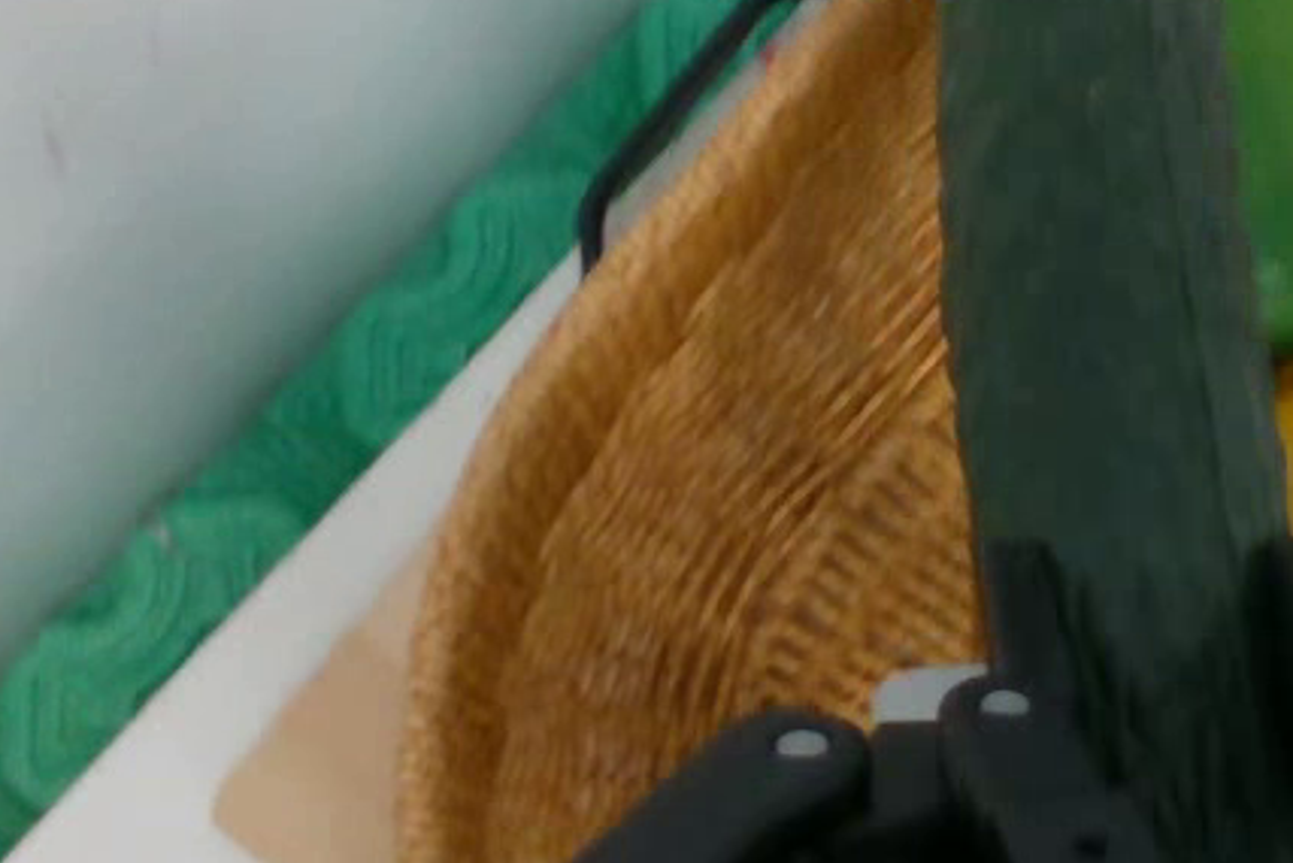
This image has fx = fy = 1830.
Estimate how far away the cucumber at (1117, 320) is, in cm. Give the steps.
Actual size ~ 3.4 cm
Opposite edges: (949, 341), (1258, 303)
Size in pixels = sqrt((1258 - 949)**2 + (341 - 303)**2) = 311 px
Distance from the camera = focal length * actual size / size in pixels = 1830 * 3.4 / 311 = 20.0 cm
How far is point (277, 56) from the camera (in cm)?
52.9
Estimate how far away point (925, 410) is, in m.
0.370
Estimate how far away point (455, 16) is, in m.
0.587
